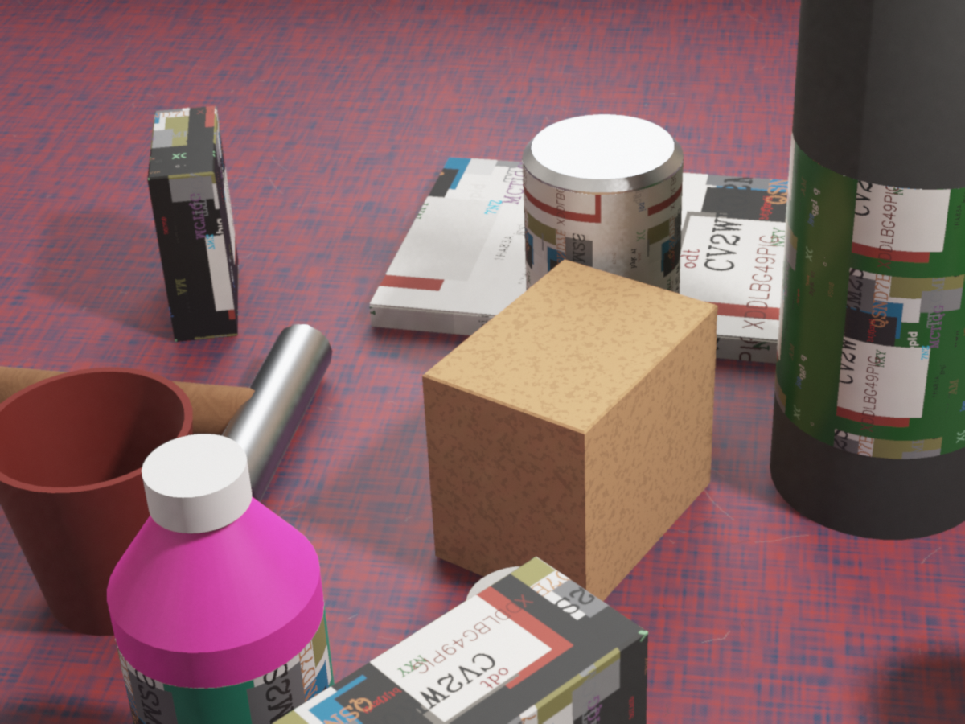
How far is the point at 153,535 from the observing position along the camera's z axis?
48.8cm

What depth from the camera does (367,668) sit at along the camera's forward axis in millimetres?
364

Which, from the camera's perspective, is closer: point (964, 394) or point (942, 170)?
point (942, 170)

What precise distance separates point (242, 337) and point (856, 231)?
327 mm

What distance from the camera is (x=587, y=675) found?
0.36 meters

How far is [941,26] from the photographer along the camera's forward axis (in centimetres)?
54.3

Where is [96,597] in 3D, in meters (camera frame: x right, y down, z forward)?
(-0.142, 0.087, 0.618)

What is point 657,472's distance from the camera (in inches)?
25.38

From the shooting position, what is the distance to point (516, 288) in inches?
31.81

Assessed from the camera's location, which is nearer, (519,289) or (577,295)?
(577,295)

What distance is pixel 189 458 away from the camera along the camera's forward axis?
486 millimetres

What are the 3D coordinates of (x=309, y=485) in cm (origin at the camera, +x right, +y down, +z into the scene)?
(-7.3, 5.2, 70.6)

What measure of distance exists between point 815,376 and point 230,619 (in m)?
0.26

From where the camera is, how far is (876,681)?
1.958ft

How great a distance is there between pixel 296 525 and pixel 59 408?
0.11 meters

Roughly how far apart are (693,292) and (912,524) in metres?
0.18

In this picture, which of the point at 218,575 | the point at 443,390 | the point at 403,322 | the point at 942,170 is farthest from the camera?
the point at 403,322
